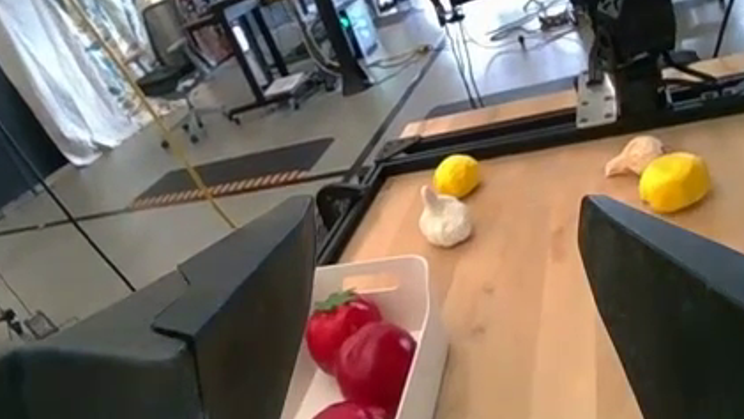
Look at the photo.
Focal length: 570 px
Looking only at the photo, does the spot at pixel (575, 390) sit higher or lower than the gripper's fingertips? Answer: lower
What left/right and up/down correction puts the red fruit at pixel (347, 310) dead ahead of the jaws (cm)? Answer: left by 6.0 and down by 25.6
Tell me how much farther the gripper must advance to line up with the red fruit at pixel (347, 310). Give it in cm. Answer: 30.7
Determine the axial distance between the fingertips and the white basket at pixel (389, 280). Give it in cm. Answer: 33.5
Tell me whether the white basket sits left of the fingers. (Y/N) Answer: Y
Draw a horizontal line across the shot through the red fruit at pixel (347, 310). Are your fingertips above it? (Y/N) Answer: Y
